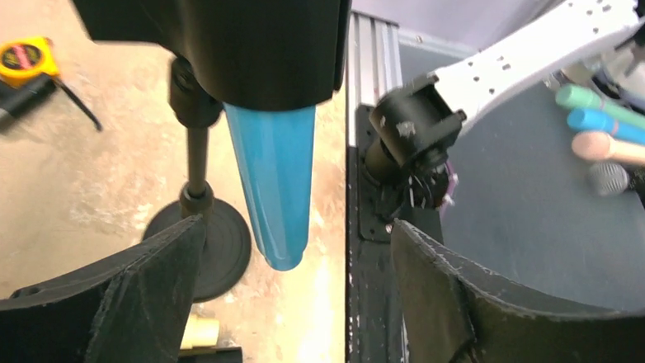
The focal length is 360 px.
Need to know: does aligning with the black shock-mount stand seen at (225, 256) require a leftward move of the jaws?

Yes

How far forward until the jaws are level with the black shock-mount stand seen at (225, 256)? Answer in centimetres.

9.9 cm in the pointing direction.

